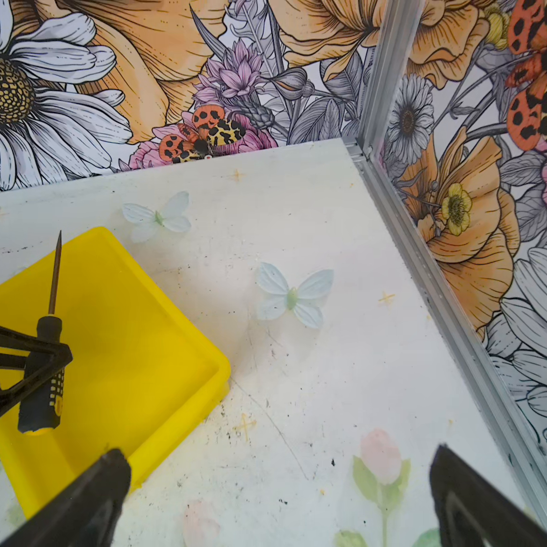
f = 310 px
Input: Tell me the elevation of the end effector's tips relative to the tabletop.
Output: 248mm
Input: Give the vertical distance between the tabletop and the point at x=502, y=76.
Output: 184mm
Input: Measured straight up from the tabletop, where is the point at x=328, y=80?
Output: 85mm
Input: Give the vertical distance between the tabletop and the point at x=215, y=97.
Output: 81mm
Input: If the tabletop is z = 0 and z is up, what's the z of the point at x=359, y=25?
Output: 152mm
